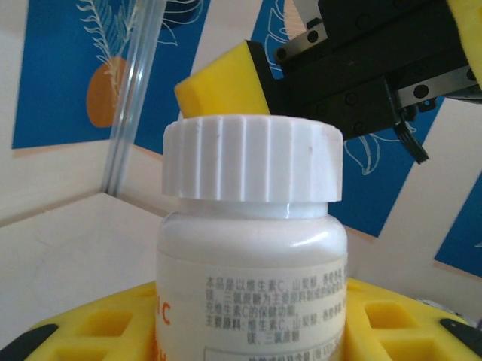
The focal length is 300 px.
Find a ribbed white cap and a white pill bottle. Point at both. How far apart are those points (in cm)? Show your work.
Ribbed white cap: at (248, 158), depth ~ 5.2 cm
White pill bottle: at (251, 278), depth ~ 5.0 cm
Gap in the image plane ~ 2.0 cm
Depth gap = 5.2 - 5.0 = 0.2 cm
Distance = sqrt(gap in the image plane**2 + depth gap**2) = sqrt(2.0**2 + 0.2**2) = 2.0 cm
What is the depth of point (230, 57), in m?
0.13
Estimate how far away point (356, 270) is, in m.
0.68
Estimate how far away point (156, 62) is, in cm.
69.6
